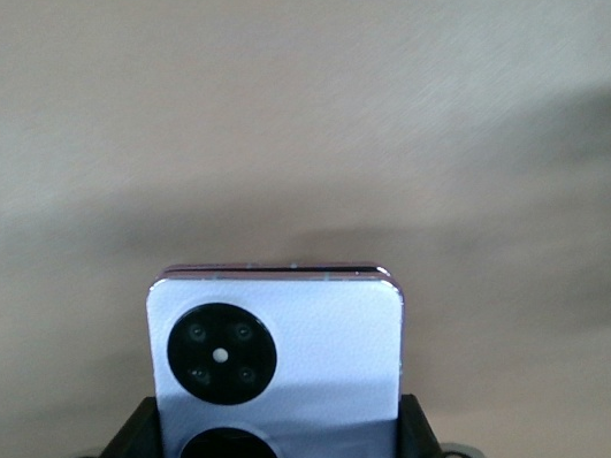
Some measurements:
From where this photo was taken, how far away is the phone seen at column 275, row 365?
4.9 inches
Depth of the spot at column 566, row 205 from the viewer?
7.3 inches
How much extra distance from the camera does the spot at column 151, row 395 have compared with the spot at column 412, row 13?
1.1 inches
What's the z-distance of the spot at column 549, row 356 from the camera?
7.7 inches
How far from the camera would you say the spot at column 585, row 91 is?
7.1 inches
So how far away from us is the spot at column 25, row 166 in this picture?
7.6 inches
